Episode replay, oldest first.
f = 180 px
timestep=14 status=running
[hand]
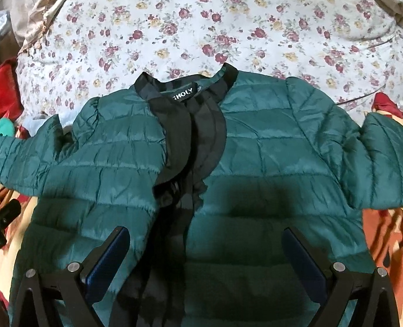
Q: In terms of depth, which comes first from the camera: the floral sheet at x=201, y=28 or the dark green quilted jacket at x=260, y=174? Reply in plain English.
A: It's the dark green quilted jacket.
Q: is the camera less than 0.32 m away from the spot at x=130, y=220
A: Yes
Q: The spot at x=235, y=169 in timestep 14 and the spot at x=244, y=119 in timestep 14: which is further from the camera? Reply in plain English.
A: The spot at x=244, y=119 in timestep 14 is deeper.
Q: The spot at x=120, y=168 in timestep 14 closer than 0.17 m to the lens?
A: No
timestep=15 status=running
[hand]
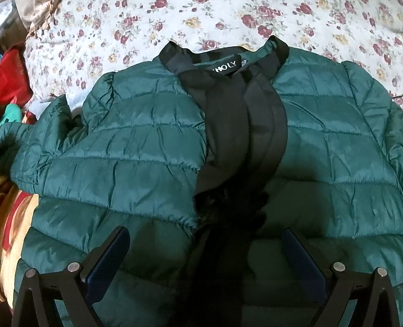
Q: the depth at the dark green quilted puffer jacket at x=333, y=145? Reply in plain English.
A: Roughly 0.138 m.
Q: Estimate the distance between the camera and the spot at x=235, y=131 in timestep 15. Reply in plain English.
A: It's 0.146 m away.
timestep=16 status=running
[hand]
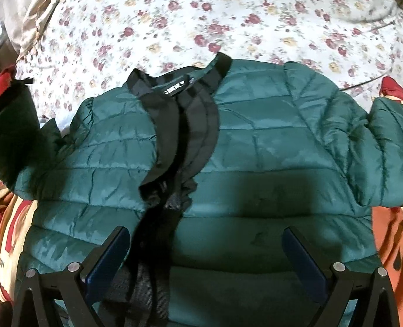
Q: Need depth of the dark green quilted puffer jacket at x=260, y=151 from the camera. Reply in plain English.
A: 0.187 m or so.
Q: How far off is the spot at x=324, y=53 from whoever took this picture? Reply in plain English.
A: 0.238 m from the camera.
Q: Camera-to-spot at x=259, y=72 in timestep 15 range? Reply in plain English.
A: Its depth is about 0.187 m.
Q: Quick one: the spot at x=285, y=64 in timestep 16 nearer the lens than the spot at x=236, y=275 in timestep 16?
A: No
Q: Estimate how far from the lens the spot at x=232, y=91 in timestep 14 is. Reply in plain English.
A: 0.261 m or so.
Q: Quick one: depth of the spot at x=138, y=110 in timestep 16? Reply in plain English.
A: That's 0.263 m.
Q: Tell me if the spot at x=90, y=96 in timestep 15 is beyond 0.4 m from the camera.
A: No
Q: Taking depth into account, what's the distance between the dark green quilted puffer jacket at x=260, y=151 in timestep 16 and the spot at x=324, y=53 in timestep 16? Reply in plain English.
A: That's roughly 0.270 m.
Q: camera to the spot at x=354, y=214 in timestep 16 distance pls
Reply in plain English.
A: About 0.125 m.
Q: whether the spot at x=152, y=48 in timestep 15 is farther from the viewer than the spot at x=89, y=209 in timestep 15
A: Yes
